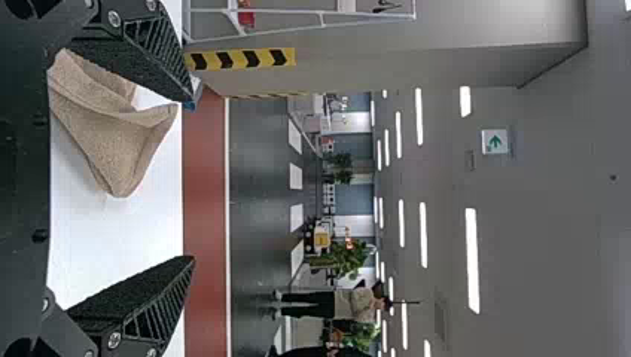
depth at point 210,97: 2812mm
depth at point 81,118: 330mm
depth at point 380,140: 11409mm
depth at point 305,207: 9769mm
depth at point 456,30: 2112mm
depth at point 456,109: 4461mm
